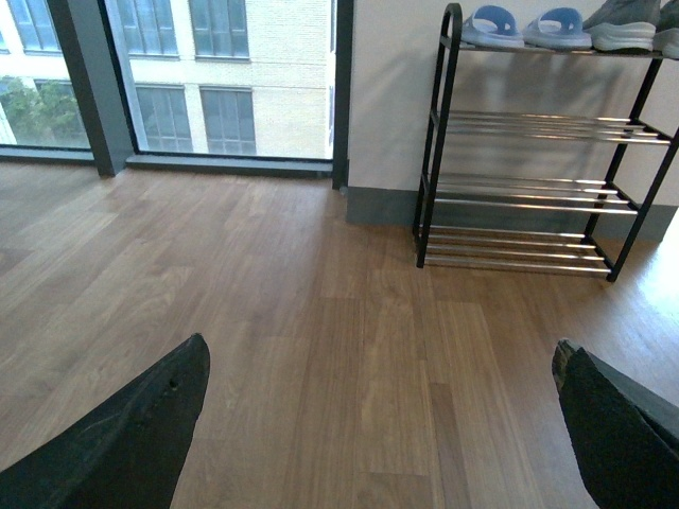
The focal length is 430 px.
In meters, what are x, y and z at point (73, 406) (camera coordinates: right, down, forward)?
(-0.439, 0.245, 0.695)

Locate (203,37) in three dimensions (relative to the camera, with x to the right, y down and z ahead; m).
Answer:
(-0.481, -0.783, 1.487)

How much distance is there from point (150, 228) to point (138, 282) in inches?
10.88

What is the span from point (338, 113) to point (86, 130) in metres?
0.918

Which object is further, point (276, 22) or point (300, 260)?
point (276, 22)

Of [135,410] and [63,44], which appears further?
[63,44]

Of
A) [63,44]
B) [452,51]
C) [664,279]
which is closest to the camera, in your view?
[452,51]

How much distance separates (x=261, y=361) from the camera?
2.578 feet

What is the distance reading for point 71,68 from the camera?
1.400 meters

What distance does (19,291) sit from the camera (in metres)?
0.975

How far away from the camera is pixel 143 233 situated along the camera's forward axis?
119.9 centimetres

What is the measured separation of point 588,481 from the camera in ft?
0.282

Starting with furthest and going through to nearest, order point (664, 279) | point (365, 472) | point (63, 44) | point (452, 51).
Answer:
point (63, 44) > point (664, 279) > point (452, 51) > point (365, 472)

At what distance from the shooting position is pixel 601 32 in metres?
0.768

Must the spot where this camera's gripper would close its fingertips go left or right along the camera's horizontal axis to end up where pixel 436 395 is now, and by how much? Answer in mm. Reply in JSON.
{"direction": "right", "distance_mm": 157}

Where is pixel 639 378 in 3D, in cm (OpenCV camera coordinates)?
(53.2, 21.1, 74.4)

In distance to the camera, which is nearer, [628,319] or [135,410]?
[135,410]

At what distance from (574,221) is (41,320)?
1.309 m

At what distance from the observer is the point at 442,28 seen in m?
0.902

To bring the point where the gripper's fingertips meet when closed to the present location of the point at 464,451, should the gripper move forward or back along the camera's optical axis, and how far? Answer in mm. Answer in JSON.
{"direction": "forward", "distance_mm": 533}

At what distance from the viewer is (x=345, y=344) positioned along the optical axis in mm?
821

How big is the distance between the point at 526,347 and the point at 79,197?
1429mm

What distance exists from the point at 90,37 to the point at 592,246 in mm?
1666

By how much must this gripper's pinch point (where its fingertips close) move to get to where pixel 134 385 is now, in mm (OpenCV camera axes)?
(-47, 2, -23)

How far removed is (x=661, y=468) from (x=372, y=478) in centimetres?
60.0

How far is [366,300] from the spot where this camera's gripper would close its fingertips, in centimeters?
83.8

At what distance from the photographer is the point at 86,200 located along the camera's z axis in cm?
139.2
